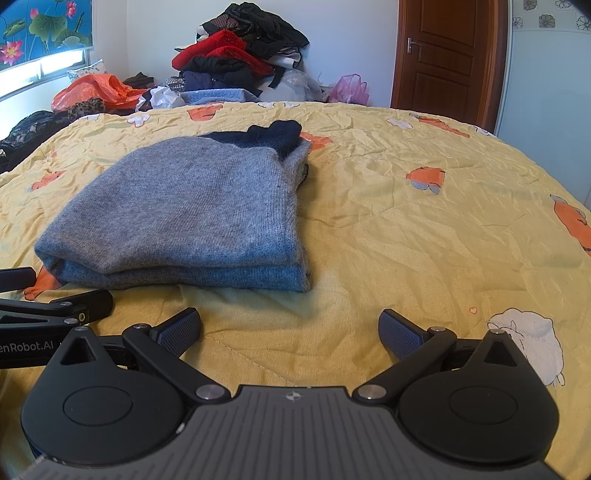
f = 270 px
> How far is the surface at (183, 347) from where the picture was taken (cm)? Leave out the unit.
11
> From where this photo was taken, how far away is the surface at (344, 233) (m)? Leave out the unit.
0.21
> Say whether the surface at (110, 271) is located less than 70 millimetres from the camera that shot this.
No.
